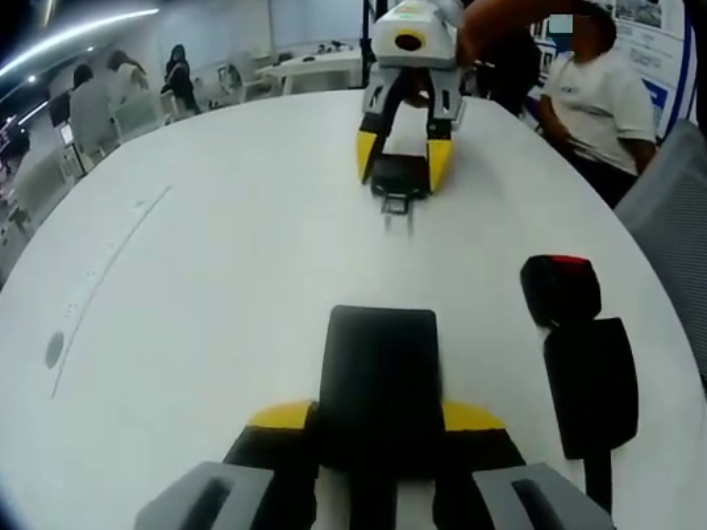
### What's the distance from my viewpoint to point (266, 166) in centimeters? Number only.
29.6

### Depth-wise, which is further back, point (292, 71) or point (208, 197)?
point (292, 71)

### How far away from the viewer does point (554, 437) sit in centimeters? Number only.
9.3

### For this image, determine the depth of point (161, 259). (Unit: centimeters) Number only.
19.8

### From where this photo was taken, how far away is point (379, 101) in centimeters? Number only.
23.7

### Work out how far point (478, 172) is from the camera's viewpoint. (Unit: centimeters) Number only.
27.1

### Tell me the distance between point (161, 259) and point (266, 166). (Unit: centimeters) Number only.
16.0

